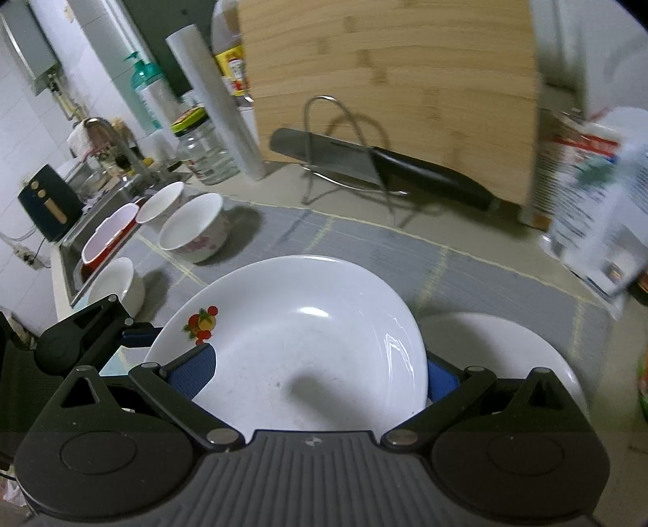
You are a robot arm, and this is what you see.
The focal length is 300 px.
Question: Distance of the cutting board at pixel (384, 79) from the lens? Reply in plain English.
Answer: The depth is 25.1 centimeters.

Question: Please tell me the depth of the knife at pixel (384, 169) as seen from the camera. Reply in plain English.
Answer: The camera is 28.6 centimeters from the knife at pixel (384, 169).

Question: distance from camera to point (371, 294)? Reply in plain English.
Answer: Its depth is about 15.3 centimeters.

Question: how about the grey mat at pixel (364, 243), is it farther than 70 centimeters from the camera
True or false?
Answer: false

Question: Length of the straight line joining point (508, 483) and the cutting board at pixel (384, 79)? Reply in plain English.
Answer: It comes to 30.5 centimeters.

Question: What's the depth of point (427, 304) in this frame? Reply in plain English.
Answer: I'd estimate 25.2 centimeters.

